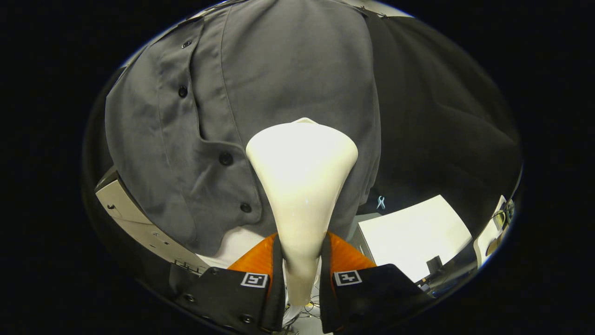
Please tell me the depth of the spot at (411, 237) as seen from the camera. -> 46.2 cm
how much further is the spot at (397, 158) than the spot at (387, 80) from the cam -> 25.8 cm
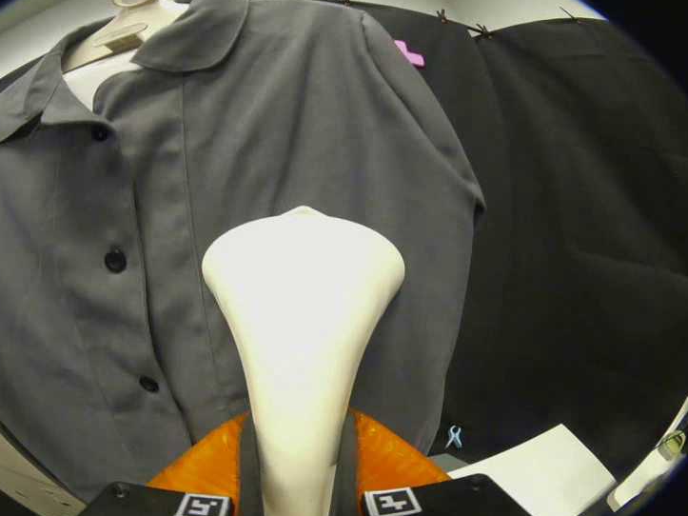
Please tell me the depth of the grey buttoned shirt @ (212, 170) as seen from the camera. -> 16.3 cm
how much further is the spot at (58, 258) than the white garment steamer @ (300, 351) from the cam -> 2.0 cm
